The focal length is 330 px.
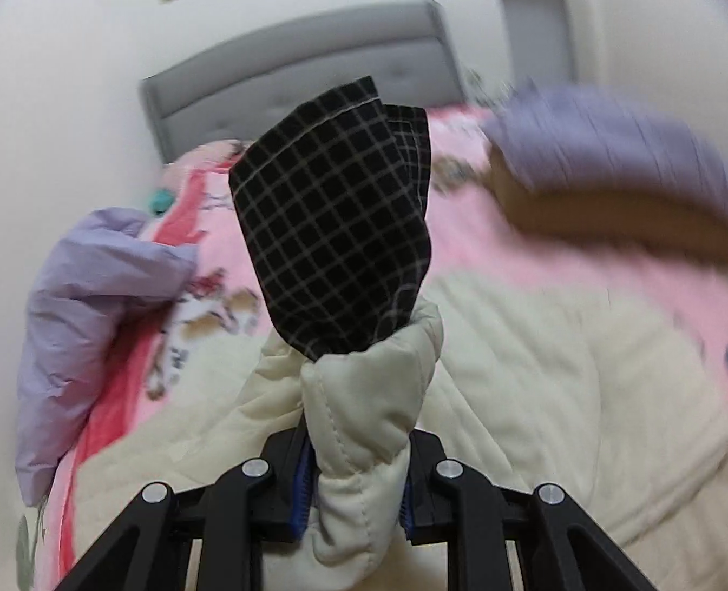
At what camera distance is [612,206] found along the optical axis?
0.328m

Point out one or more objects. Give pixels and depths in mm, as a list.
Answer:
- crumpled lilac garment (86, 310): 314 mm
- grey headboard (297, 67): 1306 mm

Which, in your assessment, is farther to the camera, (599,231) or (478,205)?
(478,205)

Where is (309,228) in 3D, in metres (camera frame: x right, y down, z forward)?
(-0.014, -0.018, 0.087)

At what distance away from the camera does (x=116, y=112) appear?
92.5 centimetres

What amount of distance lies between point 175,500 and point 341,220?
0.270 ft

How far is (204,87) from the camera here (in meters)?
1.264

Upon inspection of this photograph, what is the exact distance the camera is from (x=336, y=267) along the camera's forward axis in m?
0.090

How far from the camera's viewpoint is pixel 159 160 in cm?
132.1

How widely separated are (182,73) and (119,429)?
1672mm

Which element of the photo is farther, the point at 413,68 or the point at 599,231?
the point at 413,68

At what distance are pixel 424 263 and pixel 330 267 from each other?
0.084ft

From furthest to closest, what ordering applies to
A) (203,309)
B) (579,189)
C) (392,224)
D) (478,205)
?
(478,205), (203,309), (579,189), (392,224)

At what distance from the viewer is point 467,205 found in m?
0.523

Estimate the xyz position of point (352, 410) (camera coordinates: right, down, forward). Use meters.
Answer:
(-0.003, 0.026, 0.074)

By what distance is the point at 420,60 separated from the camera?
4.484 ft

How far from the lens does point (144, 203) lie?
1.116 metres

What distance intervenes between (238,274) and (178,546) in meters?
0.481
